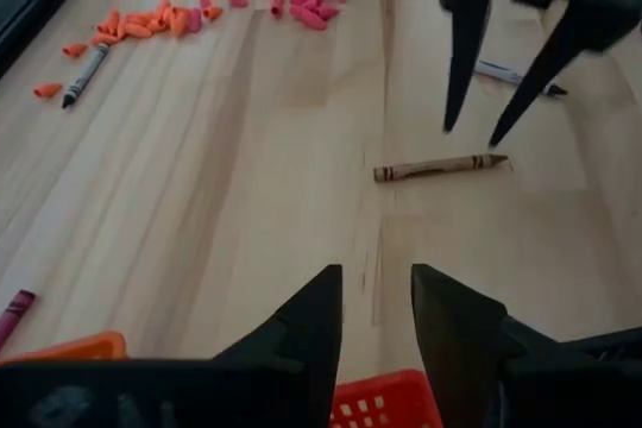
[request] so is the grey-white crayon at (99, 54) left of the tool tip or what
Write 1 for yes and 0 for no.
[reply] 1
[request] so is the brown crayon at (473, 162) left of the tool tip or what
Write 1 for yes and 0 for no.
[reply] 0
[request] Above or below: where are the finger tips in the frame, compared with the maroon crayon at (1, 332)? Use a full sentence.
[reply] The finger tips appear above the maroon crayon at (1, 332) in the frame.
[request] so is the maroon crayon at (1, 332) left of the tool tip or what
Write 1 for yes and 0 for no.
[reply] 1
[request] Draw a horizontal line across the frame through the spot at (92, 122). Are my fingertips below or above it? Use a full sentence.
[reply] In the frame, the fingertips are below the spot at (92, 122).
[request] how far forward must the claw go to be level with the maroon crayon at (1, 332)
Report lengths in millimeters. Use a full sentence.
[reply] The axial distance from the jaws to the maroon crayon at (1, 332) is 96 millimeters.
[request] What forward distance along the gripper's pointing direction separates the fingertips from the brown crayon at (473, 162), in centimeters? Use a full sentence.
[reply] To be level with the brown crayon at (473, 162), the gripper must still advance 16.7 centimeters.
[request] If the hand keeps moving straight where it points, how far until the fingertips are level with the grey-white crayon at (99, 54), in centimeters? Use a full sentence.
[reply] Measured along the approach axis, the fingertips are short of the grey-white crayon at (99, 54) by 32.0 centimeters.
